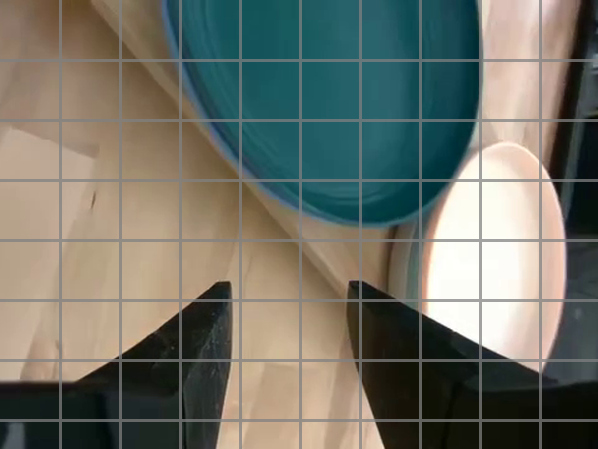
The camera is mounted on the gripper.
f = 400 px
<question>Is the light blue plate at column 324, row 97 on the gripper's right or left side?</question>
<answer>right</answer>
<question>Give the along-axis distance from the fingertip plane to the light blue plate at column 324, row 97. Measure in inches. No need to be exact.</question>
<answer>4 inches</answer>
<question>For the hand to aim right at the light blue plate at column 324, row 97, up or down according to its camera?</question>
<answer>up</answer>
